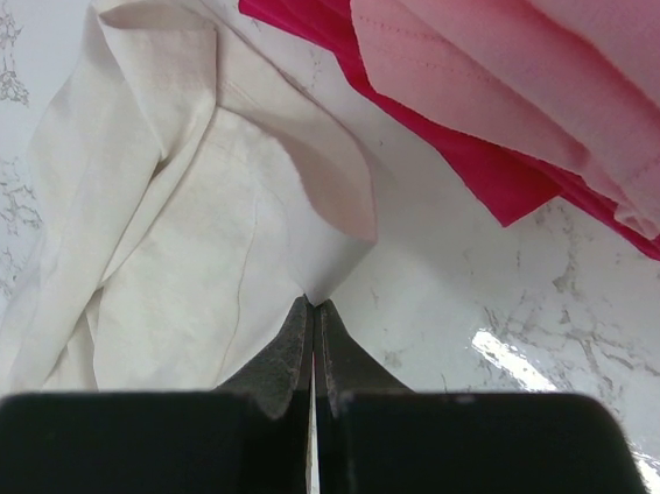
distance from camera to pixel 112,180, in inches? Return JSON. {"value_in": 9.2}
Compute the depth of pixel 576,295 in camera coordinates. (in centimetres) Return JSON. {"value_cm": 15.9}
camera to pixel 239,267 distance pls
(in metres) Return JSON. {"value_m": 0.231}
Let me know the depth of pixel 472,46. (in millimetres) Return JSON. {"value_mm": 98}
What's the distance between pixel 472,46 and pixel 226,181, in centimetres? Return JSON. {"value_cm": 15.4}
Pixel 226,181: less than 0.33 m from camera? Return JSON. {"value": true}
